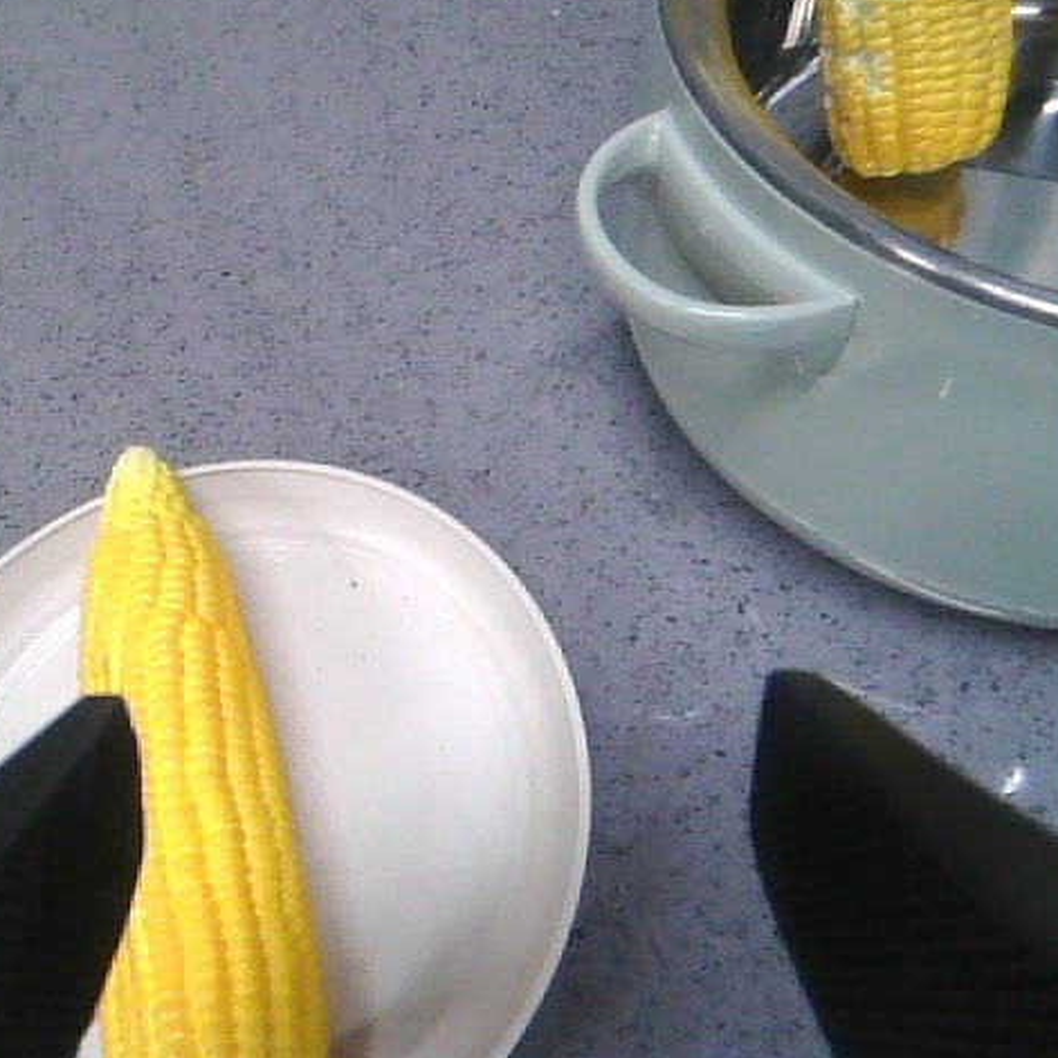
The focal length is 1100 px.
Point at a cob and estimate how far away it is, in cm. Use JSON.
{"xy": [913, 52], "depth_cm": 30.7}
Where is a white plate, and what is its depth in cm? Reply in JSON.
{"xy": [418, 681], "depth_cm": 31.3}
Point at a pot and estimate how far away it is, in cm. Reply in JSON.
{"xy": [944, 389], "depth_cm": 23.1}
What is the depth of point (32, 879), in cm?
8.7
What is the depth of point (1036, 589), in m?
0.264
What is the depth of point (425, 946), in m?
0.276
